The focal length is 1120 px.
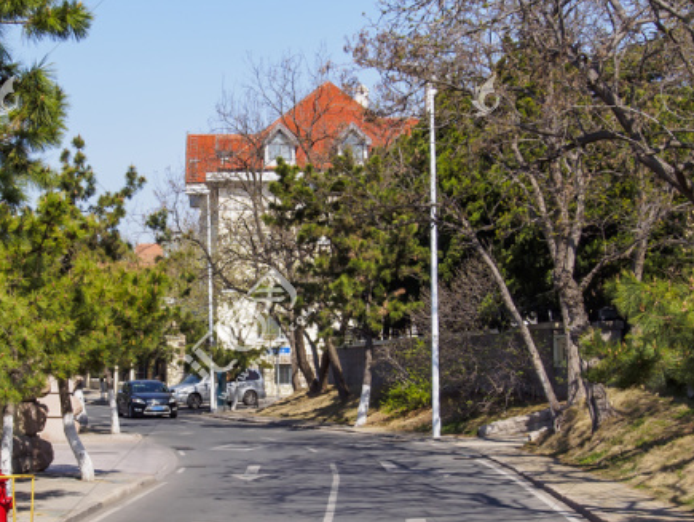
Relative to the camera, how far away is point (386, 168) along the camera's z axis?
3091cm

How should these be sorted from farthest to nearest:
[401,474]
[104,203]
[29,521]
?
[104,203]
[401,474]
[29,521]

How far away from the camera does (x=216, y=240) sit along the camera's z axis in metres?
46.8

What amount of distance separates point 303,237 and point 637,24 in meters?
24.6

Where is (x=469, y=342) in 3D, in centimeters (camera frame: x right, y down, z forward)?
(408, 275, 3789)

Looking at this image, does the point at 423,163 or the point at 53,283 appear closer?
the point at 53,283

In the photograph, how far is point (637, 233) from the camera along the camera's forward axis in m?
27.1

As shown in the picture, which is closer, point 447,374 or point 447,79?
point 447,79

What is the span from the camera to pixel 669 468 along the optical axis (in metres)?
19.9

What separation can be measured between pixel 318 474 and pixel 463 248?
60.5 ft

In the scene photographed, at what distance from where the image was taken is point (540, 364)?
96.6 feet

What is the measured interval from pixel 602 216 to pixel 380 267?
11280mm

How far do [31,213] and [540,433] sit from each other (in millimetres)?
15823

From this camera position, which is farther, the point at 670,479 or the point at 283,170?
the point at 283,170

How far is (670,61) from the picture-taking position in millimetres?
18436

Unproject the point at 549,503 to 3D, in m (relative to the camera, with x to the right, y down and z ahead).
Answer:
(3.27, 3.94, 18.31)

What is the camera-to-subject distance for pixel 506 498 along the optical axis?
1897 cm

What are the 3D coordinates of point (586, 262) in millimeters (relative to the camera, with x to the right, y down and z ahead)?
(7270, 85, 35106)

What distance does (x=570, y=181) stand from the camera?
90.8 feet

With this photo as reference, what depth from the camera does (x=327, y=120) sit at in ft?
181

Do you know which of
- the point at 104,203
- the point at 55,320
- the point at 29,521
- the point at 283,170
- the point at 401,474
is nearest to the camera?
the point at 29,521

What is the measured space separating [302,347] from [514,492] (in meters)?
34.1

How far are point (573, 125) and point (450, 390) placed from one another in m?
21.4
